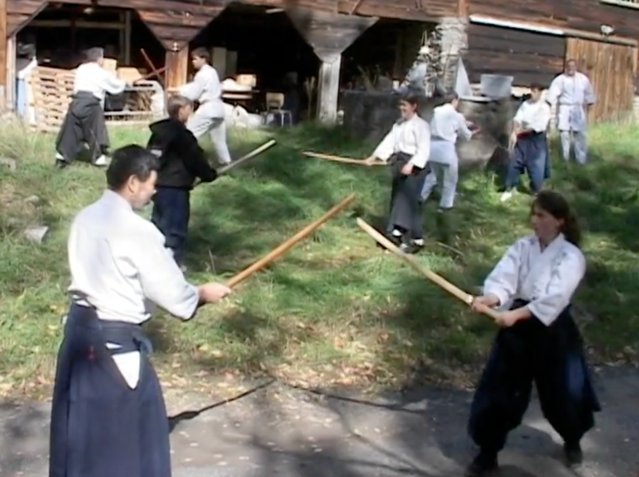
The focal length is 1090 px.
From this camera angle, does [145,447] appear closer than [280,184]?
Yes

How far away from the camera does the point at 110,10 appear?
1780 cm

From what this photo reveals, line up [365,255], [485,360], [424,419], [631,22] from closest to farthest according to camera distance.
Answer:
[424,419], [485,360], [365,255], [631,22]

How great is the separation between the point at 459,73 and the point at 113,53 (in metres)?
5.84

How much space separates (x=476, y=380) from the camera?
738cm

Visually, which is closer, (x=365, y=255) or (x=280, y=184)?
(x=365, y=255)

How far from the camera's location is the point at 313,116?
1883cm

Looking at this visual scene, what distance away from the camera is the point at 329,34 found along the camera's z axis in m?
17.9

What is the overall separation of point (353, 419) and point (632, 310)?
349 centimetres

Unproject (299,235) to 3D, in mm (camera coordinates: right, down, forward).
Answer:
(-99, -14, 5309)

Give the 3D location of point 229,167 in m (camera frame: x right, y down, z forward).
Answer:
(-0.71, -0.56, 8.63)

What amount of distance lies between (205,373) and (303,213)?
14.0 ft

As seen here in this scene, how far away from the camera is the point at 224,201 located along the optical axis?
11.3 metres

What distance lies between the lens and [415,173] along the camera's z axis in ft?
32.7

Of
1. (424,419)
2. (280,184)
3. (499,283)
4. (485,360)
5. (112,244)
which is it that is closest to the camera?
(112,244)

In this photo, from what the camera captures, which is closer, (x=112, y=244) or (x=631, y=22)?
(x=112, y=244)

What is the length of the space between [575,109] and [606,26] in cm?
720

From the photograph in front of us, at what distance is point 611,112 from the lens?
21.4m

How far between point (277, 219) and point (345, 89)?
8.17m

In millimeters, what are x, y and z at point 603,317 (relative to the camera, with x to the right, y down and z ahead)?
(2284, 640, 8766)

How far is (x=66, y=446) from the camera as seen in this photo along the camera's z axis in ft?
13.7

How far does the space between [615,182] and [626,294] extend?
494 centimetres

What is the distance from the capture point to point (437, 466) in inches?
226
